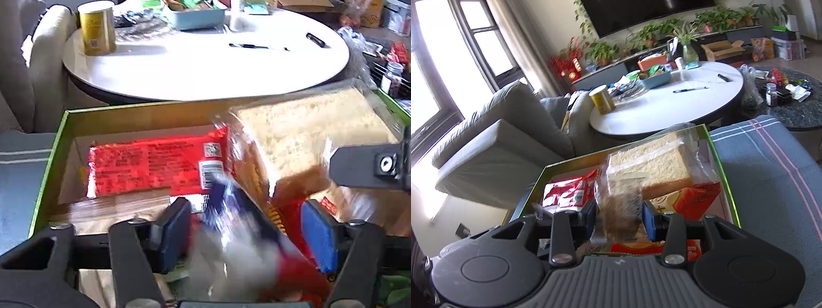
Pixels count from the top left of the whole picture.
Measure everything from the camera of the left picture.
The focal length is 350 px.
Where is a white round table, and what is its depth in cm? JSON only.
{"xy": [207, 65], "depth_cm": 71.3}
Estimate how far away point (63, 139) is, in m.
0.217
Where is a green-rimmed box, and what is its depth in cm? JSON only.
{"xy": [54, 159], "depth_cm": 19.6}
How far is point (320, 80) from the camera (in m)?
0.681
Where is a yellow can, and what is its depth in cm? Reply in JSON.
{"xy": [96, 29], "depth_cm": 71.8}
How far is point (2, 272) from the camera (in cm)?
6.1
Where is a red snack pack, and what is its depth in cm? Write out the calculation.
Position in the image: (151, 167)
Edge pixels: (89, 177), (224, 157)
Size in pixels = sqrt((224 - 89)**2 + (177 - 157)**2) = 136 px
Physical size ~ 8.1 cm
Depth = focal length * physical size / size in pixels = 350 * 8.1 / 136 = 20.8 cm
